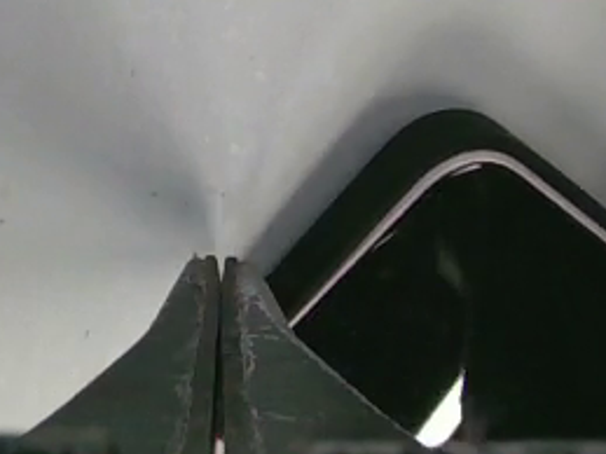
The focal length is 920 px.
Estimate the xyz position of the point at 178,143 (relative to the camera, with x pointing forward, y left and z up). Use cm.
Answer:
(14.5, 2.0, 1.4)

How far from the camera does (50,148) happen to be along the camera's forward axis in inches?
5.42

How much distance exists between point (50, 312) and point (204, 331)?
2.00 inches

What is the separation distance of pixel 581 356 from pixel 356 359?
0.162ft

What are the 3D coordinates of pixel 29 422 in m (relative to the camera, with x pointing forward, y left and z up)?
(0.161, 0.049, -0.034)

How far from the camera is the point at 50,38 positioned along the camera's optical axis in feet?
0.423

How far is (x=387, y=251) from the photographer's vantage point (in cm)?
15.3

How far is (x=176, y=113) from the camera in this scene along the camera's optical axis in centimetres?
14.2

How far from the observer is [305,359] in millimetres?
103

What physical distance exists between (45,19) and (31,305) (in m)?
0.049

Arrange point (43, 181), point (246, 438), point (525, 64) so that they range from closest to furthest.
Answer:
point (246, 438) → point (43, 181) → point (525, 64)

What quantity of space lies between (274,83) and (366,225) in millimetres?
28

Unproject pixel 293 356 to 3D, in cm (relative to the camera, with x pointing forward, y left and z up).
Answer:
(10.3, 0.1, -1.4)

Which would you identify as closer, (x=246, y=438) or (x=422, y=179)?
(x=246, y=438)

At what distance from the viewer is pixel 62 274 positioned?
149 millimetres

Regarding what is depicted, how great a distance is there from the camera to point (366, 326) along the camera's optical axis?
16.0 cm

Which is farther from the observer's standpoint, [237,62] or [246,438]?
[237,62]

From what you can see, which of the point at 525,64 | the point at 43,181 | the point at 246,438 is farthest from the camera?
the point at 525,64

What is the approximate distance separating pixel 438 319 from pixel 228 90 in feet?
0.186

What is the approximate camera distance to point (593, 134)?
0.173 meters

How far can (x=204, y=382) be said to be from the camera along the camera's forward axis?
0.096m
